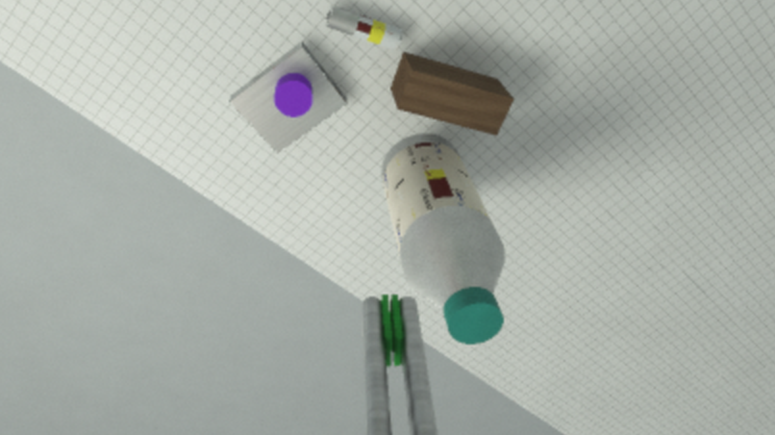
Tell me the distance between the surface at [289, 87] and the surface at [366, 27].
roughly 6 centimetres
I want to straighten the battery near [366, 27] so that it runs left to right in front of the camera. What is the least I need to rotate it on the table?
roughly 22 deg
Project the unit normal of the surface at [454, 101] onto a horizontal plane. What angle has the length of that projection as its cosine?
roughly 90 deg
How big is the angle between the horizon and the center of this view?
roughly 55 deg
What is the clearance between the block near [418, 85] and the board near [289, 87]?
roughly 3 centimetres
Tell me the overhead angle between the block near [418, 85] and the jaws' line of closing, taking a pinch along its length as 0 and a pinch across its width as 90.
roughly 17 deg
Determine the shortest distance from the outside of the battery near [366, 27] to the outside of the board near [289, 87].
roughly 2 centimetres
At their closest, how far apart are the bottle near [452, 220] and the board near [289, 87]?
roughly 5 centimetres
